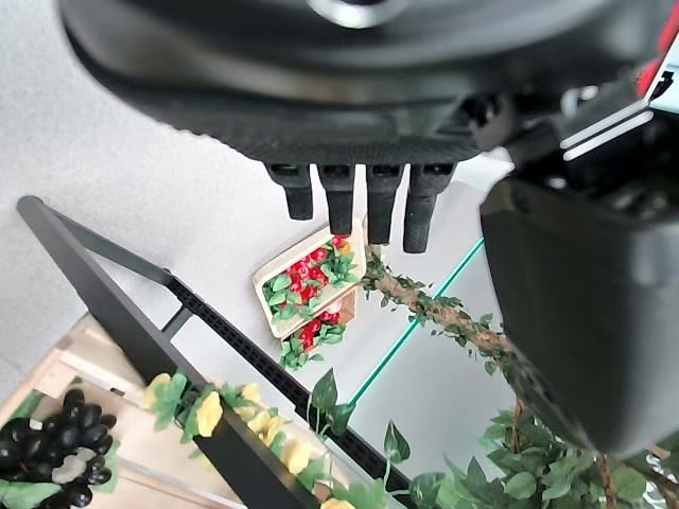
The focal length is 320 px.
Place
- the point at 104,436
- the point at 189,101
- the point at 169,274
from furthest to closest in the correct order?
the point at 169,274 > the point at 104,436 > the point at 189,101

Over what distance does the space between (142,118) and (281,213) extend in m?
0.46

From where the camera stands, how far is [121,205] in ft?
2.35

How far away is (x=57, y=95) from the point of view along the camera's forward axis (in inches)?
22.14

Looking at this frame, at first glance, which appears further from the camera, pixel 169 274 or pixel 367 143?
pixel 169 274

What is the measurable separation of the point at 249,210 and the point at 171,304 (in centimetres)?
34.6

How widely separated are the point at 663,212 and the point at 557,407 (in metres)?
0.05

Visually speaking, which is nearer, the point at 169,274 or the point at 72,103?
the point at 72,103

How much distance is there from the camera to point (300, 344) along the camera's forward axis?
4.694 feet

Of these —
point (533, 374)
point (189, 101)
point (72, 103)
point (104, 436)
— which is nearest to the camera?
point (189, 101)

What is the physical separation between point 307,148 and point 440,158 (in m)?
0.03

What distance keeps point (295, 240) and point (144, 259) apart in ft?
1.61

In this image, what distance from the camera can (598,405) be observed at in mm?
64

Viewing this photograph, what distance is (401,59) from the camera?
44mm

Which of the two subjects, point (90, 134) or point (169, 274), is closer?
point (90, 134)

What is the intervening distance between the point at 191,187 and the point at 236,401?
2.104 ft

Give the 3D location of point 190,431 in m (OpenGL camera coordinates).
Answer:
(-0.141, -0.142, -0.279)

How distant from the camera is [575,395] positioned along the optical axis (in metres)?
0.07

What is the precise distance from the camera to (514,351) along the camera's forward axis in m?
0.08

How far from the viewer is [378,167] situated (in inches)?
4.54

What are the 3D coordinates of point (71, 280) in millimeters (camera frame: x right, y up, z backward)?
(-384, -20, -441)

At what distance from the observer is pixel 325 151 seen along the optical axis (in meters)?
0.07

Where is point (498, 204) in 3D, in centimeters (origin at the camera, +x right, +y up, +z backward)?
(2.9, 1.3, -6.7)
